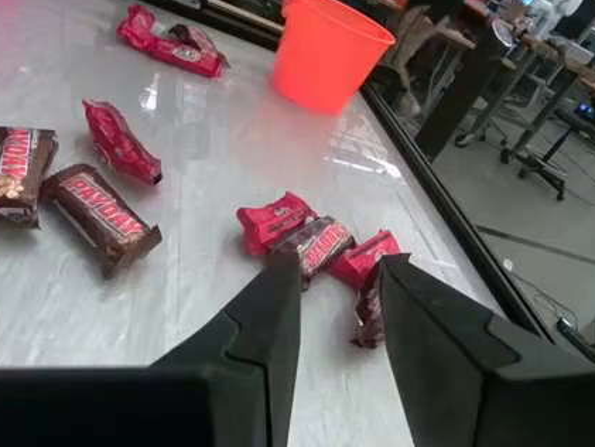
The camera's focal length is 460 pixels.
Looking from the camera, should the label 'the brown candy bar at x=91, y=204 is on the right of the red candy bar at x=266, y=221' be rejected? yes
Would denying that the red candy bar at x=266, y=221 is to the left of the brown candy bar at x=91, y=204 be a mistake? no
